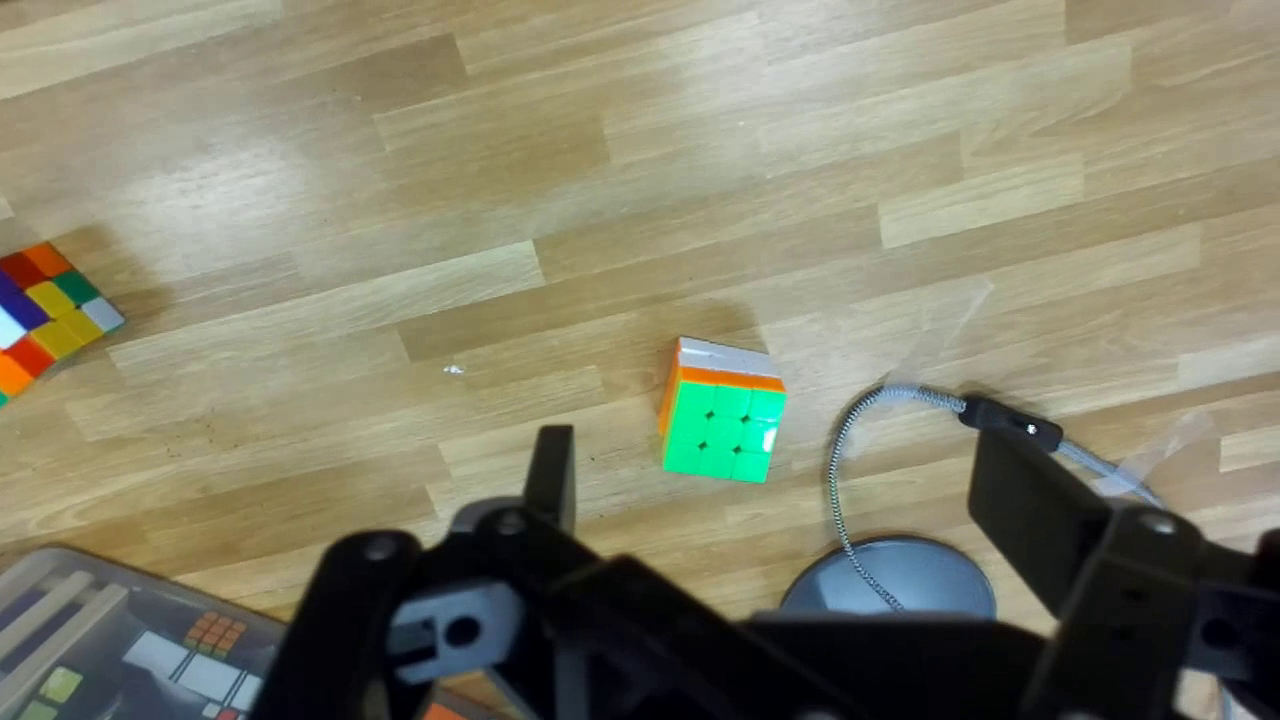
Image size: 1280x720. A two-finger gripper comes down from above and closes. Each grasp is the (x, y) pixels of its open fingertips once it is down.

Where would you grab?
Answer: [[649, 373], [782, 429]]

